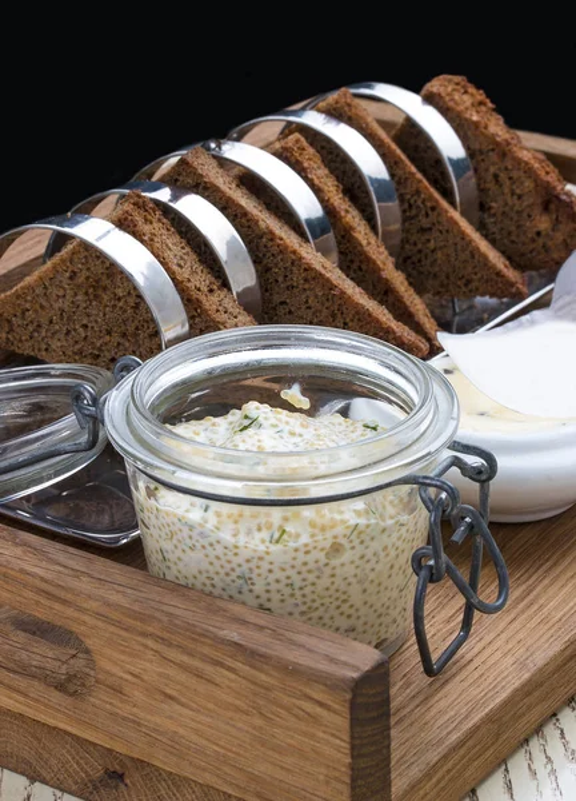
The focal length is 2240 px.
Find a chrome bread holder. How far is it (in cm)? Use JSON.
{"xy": [199, 223], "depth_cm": 75.1}
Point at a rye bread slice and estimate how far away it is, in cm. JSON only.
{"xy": [291, 263], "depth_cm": 77.1}
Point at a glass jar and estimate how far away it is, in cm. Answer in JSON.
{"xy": [287, 497], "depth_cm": 57.7}
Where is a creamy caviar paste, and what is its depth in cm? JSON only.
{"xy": [291, 541], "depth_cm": 58.2}
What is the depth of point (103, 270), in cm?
73.0
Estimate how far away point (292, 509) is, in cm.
58.2
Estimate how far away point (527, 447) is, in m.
0.665
